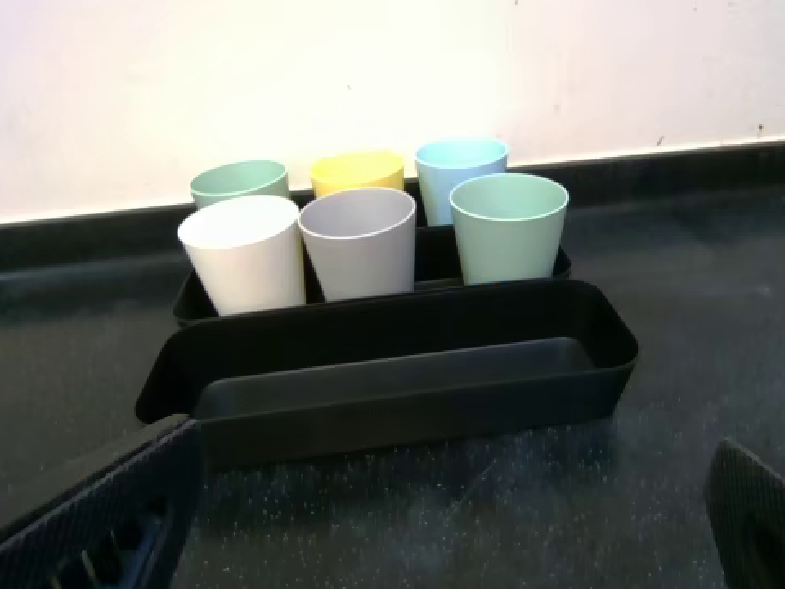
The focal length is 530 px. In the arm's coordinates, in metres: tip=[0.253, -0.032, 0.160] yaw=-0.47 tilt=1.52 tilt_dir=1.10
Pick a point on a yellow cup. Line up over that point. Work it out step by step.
Yellow cup: at (376, 166)
Spot straight below the gripper: below the picture
Gap right in the picture ≈ -0.063 m
Gap up in the picture ≈ 0.346 m
Picture right, in the arm's axes = (cos(yaw), sin(yaw)) = (cos(-0.47), sin(-0.47)) = (0.892, -0.453)
Picture up, in the arm's axes = (-sin(yaw), cos(yaw)) = (0.453, 0.892)
Move = gap right × picture right + gap up × picture up = -0.063 × (0.892, -0.453) + 0.346 × (0.453, 0.892) = (0.101, 0.337) m
Goal = tip + move = (0.253, -0.032) + (0.101, 0.337) = (0.354, 0.305) m
Length of the move = √(0.101² + 0.337²) = 0.352 m
Lined up already (within 0.02 m)? 0.352 ≥ 0.02, so no
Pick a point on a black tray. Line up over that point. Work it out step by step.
Black tray: at (368, 373)
Spot straight below the gripper: below the picture
Gap right in the picture ≈ -0.058 m
Gap up in the picture ≈ 0.200 m
Picture right, in the arm's axes = (cos(yaw), sin(yaw)) = (cos(-0.47), sin(-0.47)) = (0.892, -0.453)
Picture up, in the arm's axes = (-sin(yaw), cos(yaw)) = (0.453, 0.892)
Move = gap right × picture right + gap up × picture up = -0.058 × (0.892, -0.453) + 0.200 × (0.453, 0.892) = (0.039, 0.205) m
Goal = tip + move = (0.253, -0.032) + (0.039, 0.205) = (0.292, 0.173) m
Length of the move = √(0.039² + 0.205²) = 0.209 m
Lined up already (within 0.02 m)? 0.209 ≥ 0.02, so no
